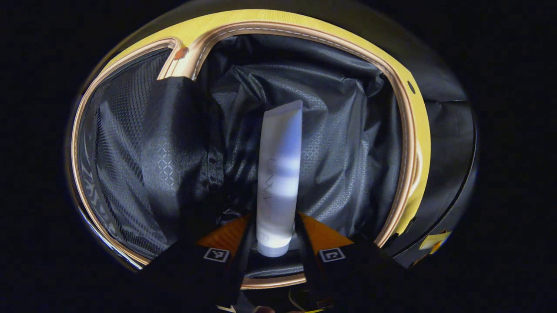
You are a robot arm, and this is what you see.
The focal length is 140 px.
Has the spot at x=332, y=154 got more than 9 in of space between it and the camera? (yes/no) no
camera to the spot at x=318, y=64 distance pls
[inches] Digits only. 5
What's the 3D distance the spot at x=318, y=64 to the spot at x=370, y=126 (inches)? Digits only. 4
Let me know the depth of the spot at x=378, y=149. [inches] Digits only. 6
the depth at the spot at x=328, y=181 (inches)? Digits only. 6
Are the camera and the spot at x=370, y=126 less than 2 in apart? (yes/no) no
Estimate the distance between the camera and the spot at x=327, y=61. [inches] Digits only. 5
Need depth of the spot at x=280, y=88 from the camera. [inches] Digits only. 5
